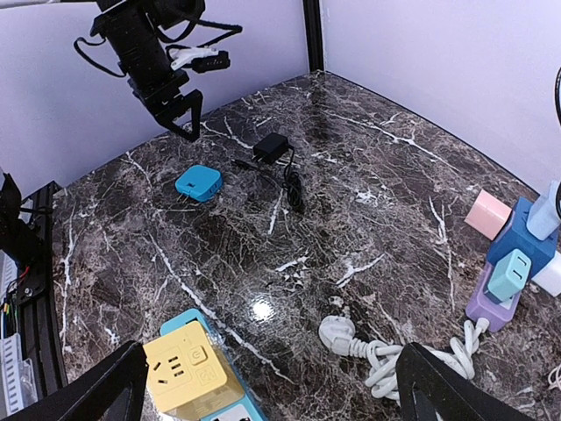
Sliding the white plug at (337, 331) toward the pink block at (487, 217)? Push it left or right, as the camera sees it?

right

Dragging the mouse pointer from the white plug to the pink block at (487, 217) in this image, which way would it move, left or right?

right

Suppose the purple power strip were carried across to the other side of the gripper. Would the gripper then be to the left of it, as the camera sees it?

no

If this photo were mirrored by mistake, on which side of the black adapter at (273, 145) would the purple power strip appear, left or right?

left

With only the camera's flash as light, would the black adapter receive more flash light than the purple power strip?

no

